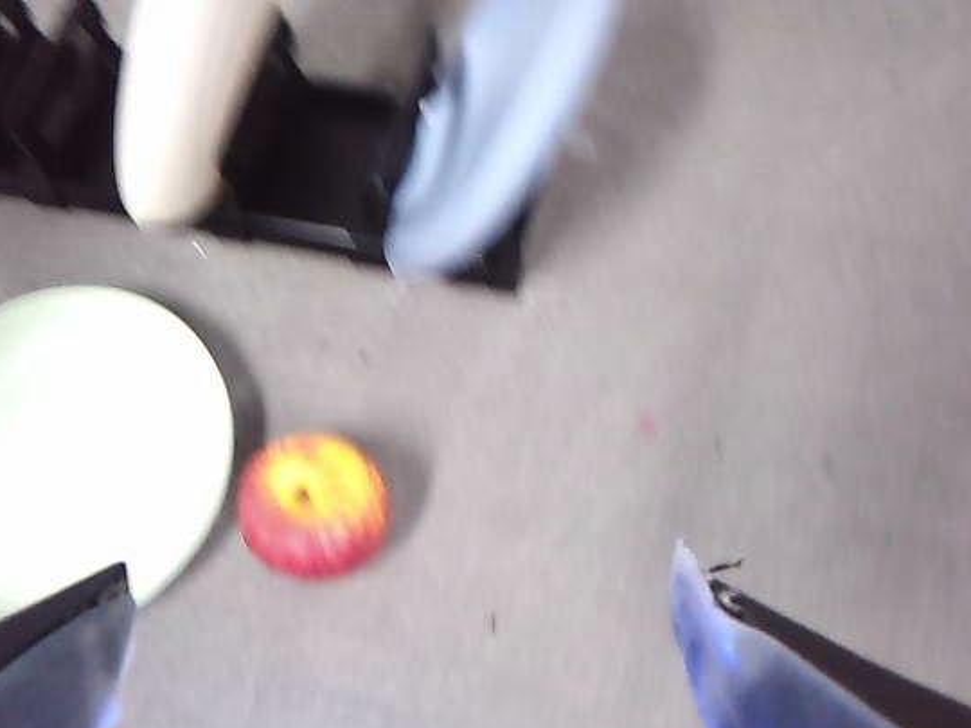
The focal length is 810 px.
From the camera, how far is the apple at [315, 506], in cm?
It's about 37.7 cm away.
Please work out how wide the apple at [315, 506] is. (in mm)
73 mm or so.
